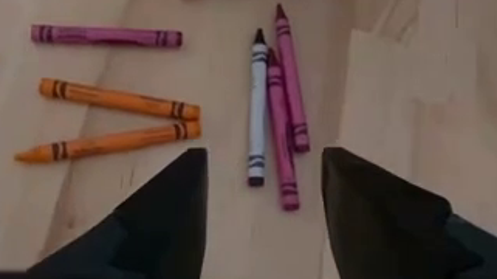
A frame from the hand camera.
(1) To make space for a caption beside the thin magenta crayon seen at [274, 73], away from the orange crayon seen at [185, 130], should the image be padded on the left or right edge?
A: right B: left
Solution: A
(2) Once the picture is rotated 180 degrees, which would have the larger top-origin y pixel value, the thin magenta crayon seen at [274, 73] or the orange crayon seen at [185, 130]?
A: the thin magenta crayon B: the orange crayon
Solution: A
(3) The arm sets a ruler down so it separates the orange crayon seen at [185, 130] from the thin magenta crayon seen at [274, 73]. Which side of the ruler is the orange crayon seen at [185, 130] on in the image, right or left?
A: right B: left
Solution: B
